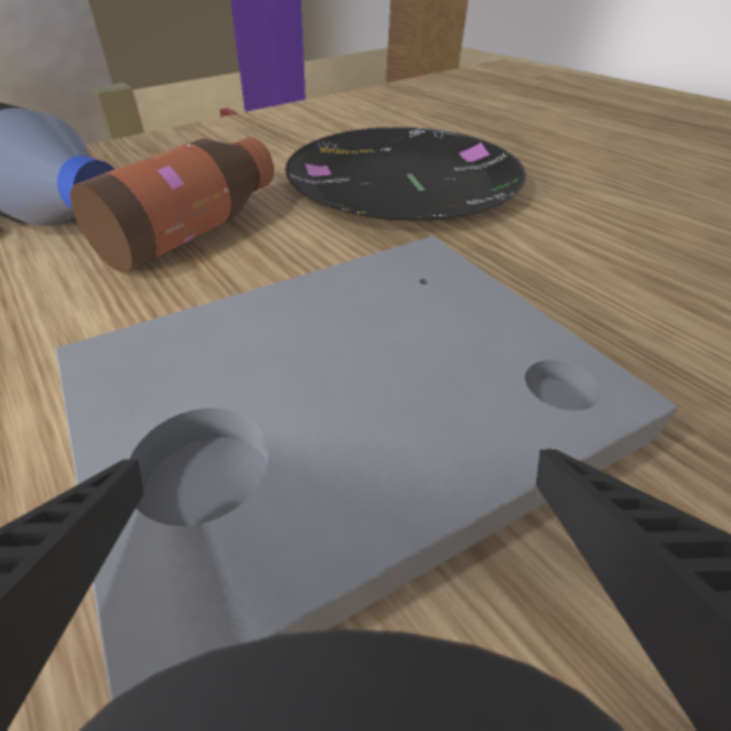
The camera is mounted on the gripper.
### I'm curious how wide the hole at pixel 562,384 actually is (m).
0.024

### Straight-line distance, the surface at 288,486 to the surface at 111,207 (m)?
0.163

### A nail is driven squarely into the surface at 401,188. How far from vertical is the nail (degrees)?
0

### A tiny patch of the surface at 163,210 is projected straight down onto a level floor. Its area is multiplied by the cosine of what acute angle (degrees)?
72

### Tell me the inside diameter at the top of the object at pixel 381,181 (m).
0.157

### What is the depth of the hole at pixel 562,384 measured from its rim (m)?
0.009

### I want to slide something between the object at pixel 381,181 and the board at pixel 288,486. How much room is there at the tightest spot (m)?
0.031

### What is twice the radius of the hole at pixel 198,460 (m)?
0.042

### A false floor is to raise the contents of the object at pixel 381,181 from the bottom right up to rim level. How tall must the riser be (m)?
0.008

